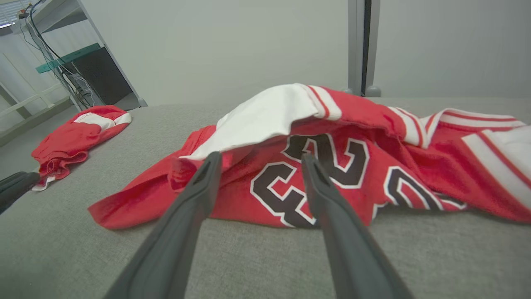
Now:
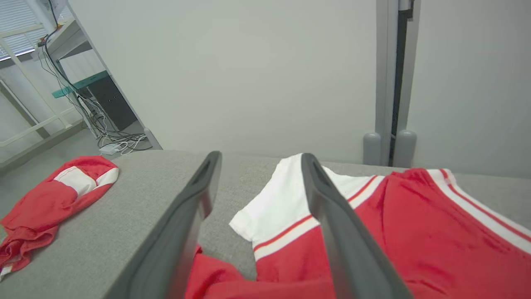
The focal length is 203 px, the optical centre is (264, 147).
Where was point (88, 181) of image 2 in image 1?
[107, 120]
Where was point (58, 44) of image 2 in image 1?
[42, 15]
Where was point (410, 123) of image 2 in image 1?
[376, 81]
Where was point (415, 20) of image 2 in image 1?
out of view
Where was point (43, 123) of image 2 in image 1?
[24, 102]
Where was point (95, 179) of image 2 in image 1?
[113, 120]
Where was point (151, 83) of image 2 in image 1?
[146, 50]
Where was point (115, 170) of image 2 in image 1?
[128, 114]
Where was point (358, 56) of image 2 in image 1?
[334, 20]
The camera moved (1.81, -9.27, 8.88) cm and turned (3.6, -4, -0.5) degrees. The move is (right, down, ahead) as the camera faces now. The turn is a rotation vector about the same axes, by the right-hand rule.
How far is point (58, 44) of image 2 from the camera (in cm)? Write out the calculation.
Same point in image 1: (42, 15)
Lens distortion: too large to triangulate
Estimated depth ≈ 101.2 cm
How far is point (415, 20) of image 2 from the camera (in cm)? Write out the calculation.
Same point in image 1: out of view, so can't triangulate
Estimated depth ≈ 34.0 cm
